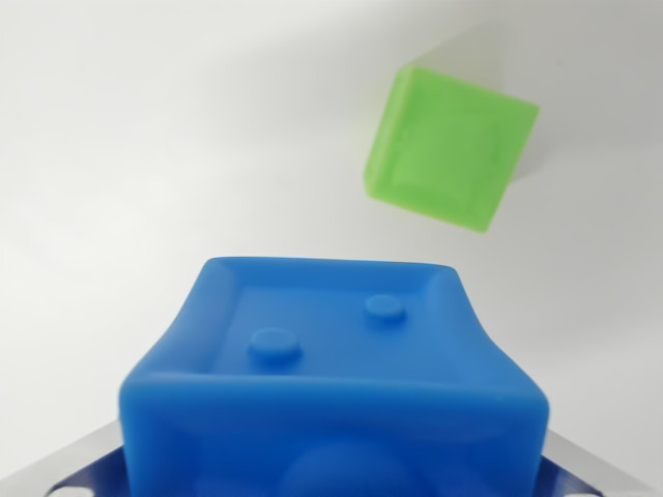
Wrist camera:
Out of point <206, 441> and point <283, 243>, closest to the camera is point <206, 441>.
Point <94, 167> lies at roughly 10.5 inches from the camera.
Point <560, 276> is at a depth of 11.1 inches.
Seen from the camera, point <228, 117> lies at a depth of 10.2 inches.
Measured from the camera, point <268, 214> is 10.8 inches away.
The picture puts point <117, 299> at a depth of 11.3 inches.
